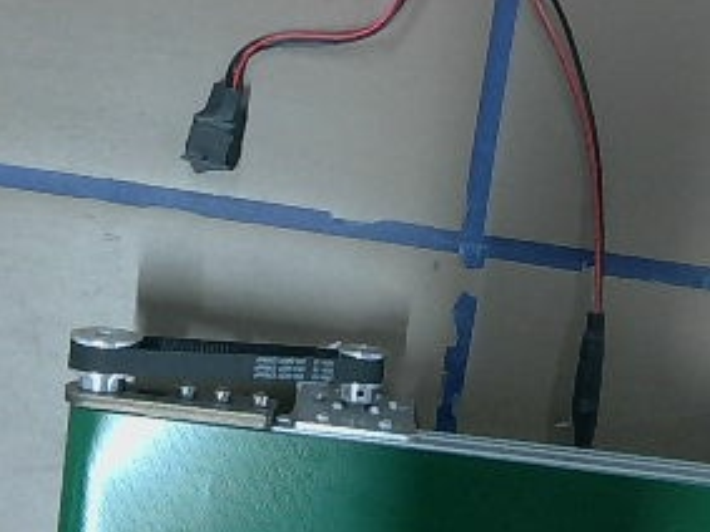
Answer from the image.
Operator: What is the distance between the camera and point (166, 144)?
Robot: 19.9 in
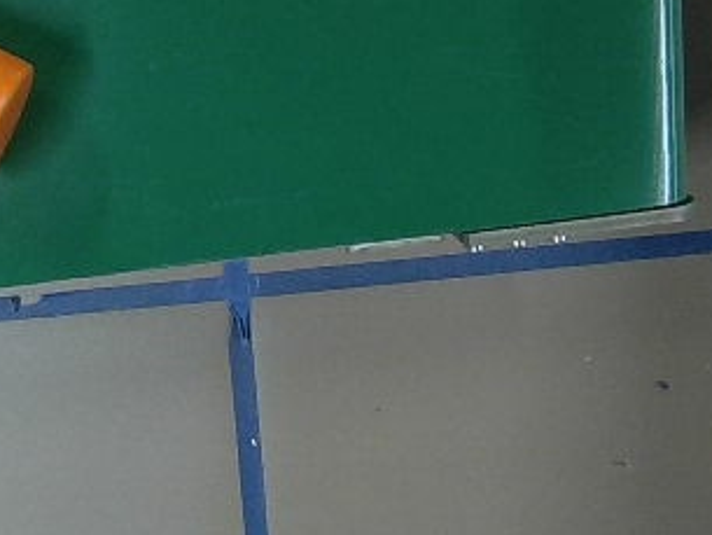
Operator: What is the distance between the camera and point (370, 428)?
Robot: 18.1 in
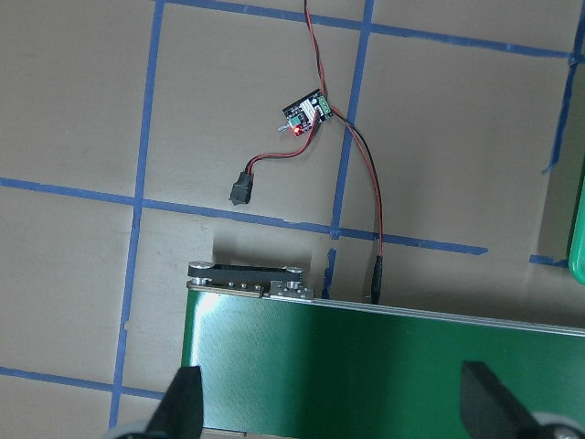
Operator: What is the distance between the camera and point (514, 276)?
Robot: 20.1 in
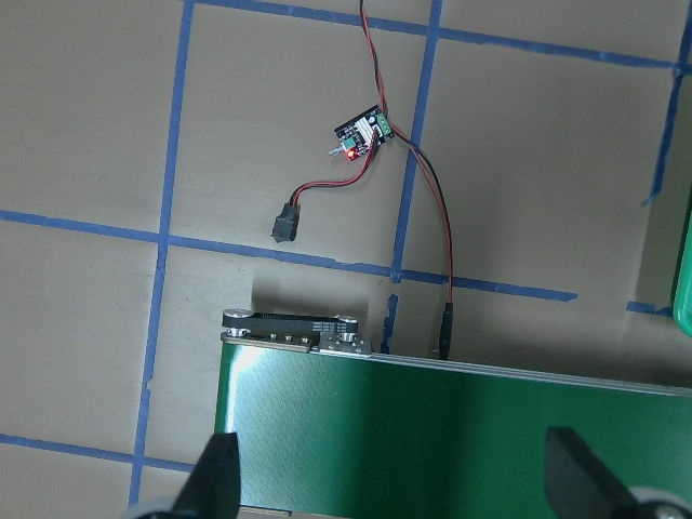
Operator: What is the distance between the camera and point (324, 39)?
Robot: 19.3 in
